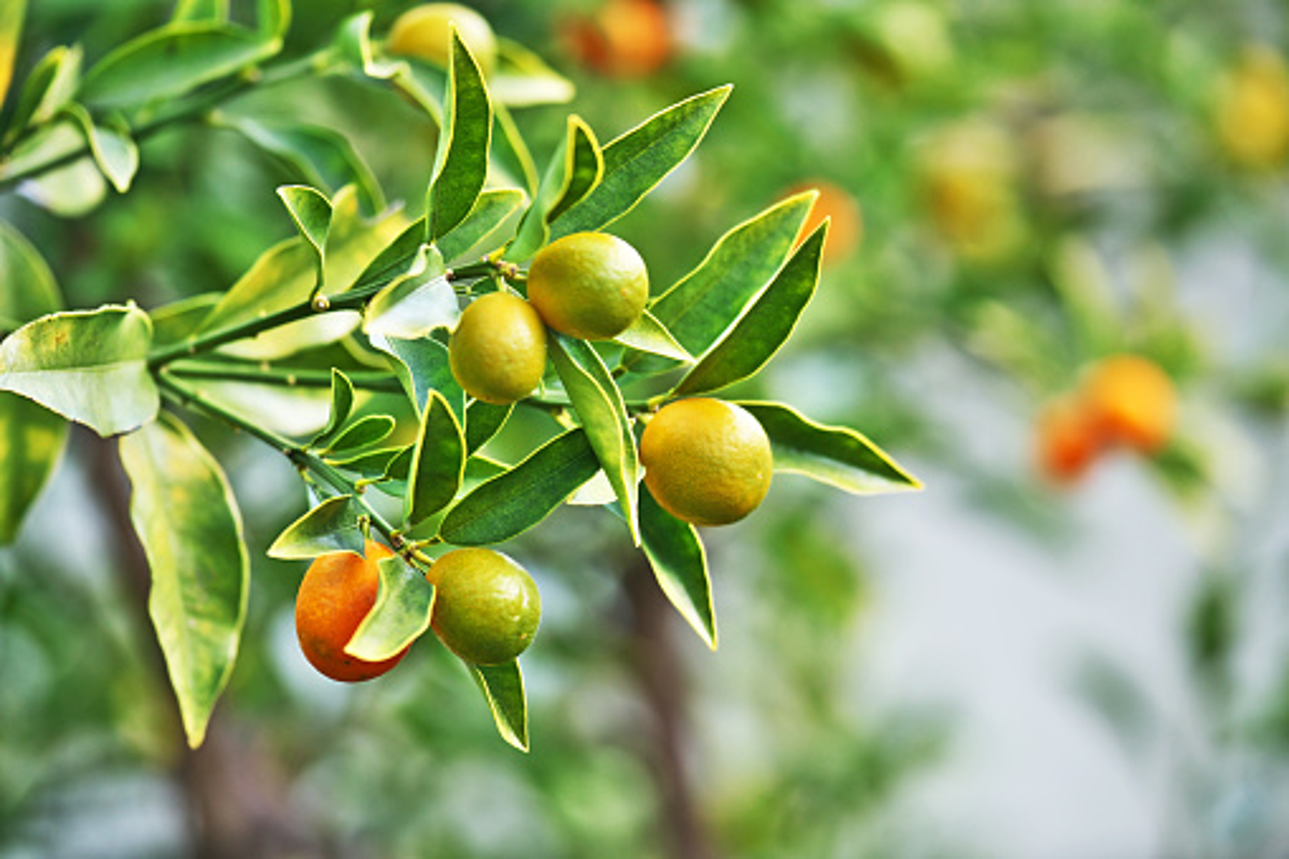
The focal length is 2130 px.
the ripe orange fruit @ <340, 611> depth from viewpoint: 0.497m
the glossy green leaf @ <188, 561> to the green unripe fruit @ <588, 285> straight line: 0.157m
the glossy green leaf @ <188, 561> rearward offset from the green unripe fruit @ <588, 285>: 0.095m
